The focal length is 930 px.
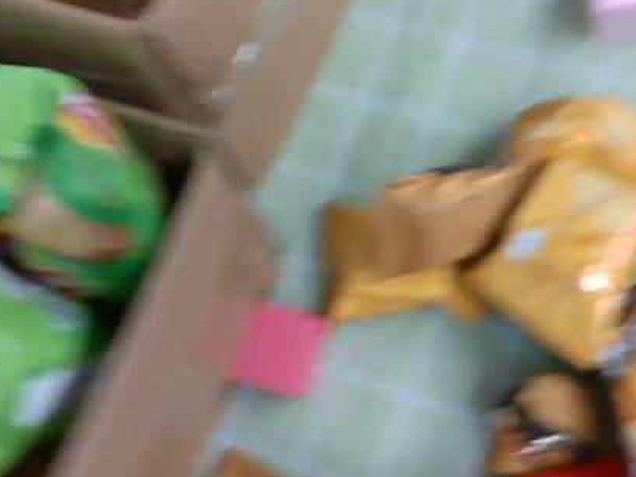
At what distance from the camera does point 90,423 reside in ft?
1.065

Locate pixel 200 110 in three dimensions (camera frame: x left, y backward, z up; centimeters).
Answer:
(5.3, -42.4, 5.8)

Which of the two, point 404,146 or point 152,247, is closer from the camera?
point 152,247

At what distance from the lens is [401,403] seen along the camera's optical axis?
501 millimetres

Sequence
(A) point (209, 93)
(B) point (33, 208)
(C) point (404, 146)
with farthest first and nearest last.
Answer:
(C) point (404, 146), (A) point (209, 93), (B) point (33, 208)

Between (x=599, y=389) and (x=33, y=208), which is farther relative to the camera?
(x=599, y=389)

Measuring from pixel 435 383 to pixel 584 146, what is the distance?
5.82 inches

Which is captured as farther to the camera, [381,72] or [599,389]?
[381,72]

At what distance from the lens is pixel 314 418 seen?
0.507 meters

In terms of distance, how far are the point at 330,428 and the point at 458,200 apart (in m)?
0.143

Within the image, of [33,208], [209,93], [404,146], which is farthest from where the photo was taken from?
[404,146]

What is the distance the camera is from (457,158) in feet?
1.797

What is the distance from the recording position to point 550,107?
0.501 metres

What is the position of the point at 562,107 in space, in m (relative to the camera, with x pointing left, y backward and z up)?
(-0.130, -0.494, 0.070)

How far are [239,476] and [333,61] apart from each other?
25.8 cm

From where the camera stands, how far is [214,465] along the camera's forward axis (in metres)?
0.504

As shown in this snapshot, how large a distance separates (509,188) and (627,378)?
111 mm

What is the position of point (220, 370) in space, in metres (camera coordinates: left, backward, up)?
(0.049, -0.469, -0.066)

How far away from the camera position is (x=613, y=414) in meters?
0.444

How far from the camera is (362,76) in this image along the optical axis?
1.896ft

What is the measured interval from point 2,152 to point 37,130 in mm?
14

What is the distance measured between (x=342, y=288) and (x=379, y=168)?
3.73 inches

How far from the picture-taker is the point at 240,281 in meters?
0.453
